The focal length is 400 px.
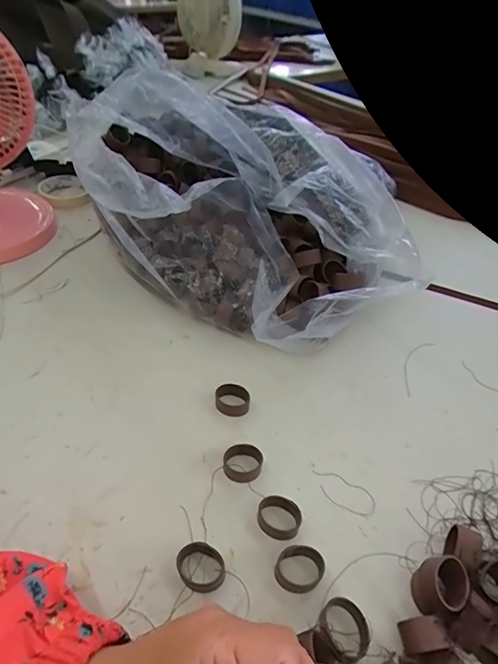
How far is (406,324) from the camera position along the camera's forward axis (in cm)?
50.4

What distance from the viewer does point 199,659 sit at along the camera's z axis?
0.611 ft

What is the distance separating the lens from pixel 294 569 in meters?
0.308

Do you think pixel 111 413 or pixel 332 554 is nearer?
pixel 332 554

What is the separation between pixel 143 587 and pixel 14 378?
0.251 meters

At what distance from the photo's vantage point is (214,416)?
15.86 inches

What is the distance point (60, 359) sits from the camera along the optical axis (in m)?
0.442

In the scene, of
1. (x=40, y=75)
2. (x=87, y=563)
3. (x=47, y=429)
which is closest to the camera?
(x=87, y=563)

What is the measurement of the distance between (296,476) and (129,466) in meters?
0.152

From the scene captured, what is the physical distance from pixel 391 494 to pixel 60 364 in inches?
14.21

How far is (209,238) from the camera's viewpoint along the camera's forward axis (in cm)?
45.2

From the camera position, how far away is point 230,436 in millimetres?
386

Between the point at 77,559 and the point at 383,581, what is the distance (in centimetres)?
23.5

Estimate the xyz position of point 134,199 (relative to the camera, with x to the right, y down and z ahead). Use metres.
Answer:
(-0.112, -0.129, 0.386)

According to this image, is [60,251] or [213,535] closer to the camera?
[213,535]

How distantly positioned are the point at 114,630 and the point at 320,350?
1.060 ft

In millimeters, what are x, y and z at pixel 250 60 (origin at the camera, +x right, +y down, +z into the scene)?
(3, -902, 1316)

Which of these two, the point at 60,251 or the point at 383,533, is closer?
the point at 383,533

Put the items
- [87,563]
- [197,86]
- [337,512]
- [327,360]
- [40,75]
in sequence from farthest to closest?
1. [197,86]
2. [40,75]
3. [327,360]
4. [337,512]
5. [87,563]

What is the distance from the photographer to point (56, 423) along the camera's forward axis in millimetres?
384

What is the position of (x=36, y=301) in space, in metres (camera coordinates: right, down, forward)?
(-0.271, -0.039, 0.505)

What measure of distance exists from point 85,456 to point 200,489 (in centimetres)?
11.1

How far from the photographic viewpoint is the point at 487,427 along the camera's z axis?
40.2cm
